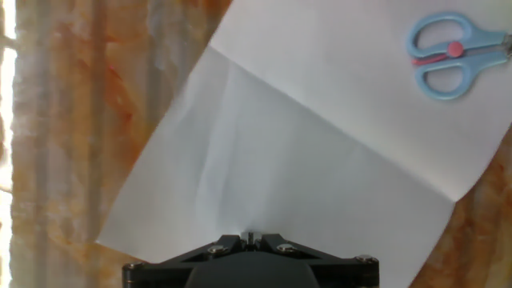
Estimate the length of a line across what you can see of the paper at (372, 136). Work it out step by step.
Physical size ≈ 23.7 cm
Endpoints: (168, 113), (495, 150)
Size in pixels = √((495 − 168)² + (150 − 113)²) = 329 px
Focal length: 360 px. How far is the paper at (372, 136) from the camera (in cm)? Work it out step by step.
Depth = focal length × physical size / size in pixels = 360 × 23.7 / 329 = 25.9 cm
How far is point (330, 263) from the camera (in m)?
0.119
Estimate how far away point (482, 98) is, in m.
0.255
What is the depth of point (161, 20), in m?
0.253
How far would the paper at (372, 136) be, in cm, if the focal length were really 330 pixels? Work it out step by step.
Depth = focal length × physical size / size in pixels = 330 × 23.7 / 329 = 23.8 cm
